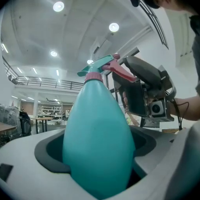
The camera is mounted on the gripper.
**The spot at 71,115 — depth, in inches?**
2.2

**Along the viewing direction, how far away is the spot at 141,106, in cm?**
9.4

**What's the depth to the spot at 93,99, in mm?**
57

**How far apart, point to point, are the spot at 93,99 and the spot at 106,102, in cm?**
1.3

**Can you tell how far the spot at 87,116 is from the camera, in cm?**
5.0

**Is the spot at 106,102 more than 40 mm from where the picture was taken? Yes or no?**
yes

